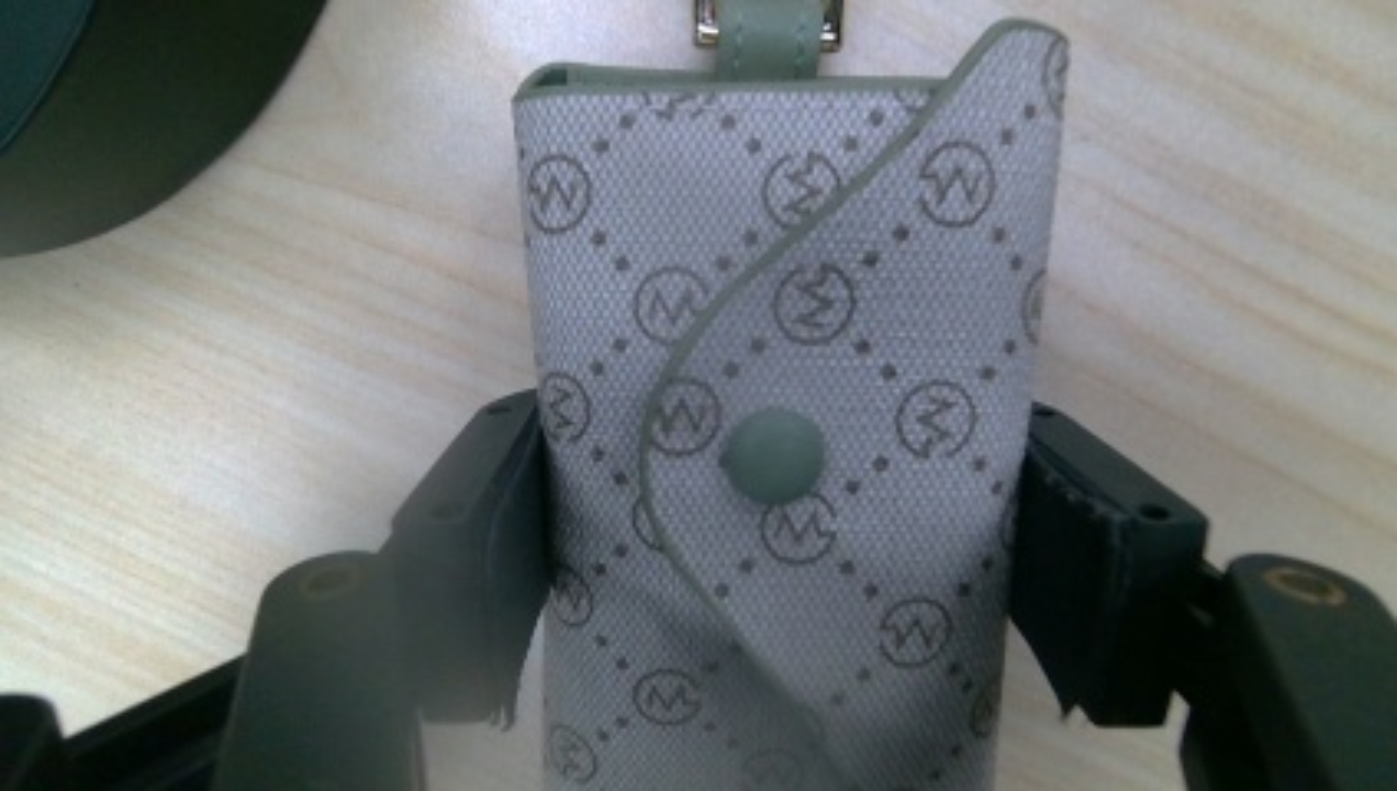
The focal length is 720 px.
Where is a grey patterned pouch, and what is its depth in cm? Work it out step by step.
Pixel: (789, 229)
Edge pixels: (545, 420), (1029, 404)
Size in the image = sqrt((1029 - 545)**2 + (420 - 404)**2) = 484 px
Real size ~ 4.8 cm
Distance from the camera = focal length * real size / size in the image = 720 * 4.8 / 484 = 7.1 cm
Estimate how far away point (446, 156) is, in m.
0.100
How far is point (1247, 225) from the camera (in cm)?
9.5
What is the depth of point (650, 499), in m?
0.069
